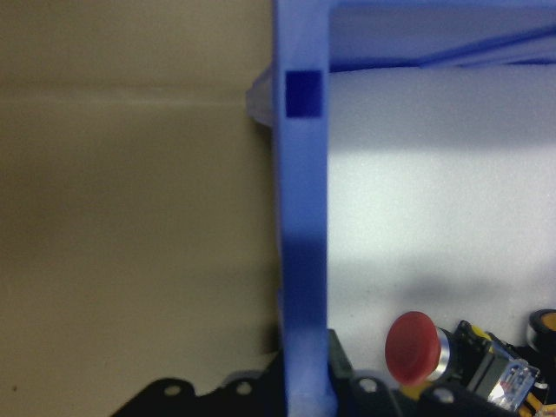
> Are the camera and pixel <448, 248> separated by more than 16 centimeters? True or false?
True
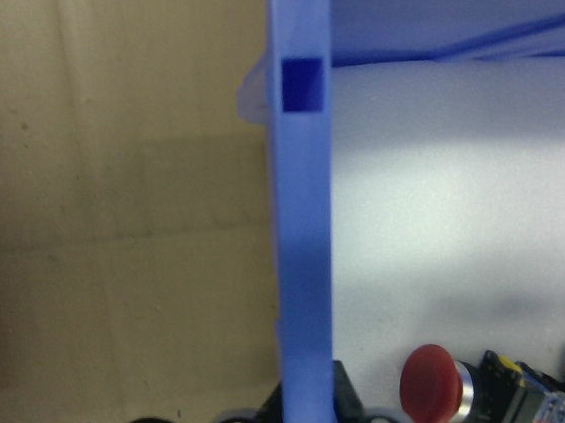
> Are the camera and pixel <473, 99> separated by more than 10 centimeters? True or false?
True
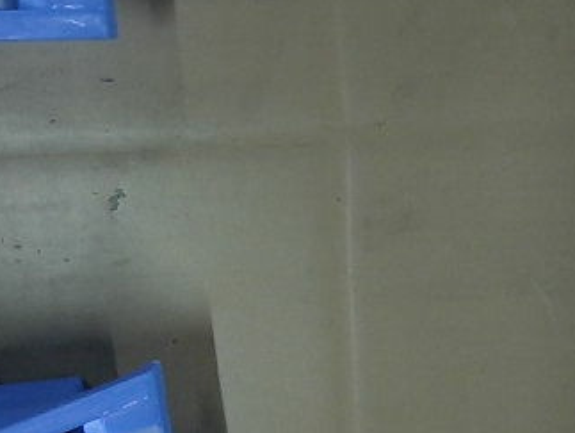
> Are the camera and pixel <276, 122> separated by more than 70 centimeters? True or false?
False
